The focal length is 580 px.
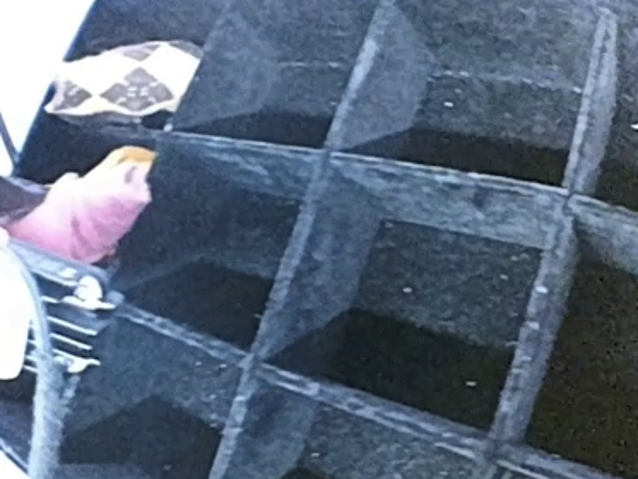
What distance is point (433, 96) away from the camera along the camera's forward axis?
25.6 cm

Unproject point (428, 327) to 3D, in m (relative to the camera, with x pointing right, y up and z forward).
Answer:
(0.043, -0.034, 0.225)

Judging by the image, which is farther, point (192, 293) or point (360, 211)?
point (192, 293)

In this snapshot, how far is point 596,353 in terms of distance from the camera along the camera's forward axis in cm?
19.2

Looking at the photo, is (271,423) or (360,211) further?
(360,211)

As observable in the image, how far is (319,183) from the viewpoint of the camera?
0.670 feet

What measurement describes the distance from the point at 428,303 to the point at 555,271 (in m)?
0.075

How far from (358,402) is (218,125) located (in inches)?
6.27

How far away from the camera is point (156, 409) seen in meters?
0.268

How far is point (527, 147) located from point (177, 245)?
16.3 centimetres

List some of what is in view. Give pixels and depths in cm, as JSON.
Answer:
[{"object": "magenta sock", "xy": [88, 202], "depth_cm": 23.4}]

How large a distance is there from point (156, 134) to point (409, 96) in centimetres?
11.2

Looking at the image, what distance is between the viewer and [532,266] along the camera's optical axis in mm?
214

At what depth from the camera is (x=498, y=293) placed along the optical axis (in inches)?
8.52

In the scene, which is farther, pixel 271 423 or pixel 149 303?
pixel 149 303

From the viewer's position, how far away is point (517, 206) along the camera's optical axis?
0.181 meters

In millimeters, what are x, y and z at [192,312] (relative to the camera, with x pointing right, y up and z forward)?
(-62, -35, 278)

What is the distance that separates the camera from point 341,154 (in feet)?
0.663
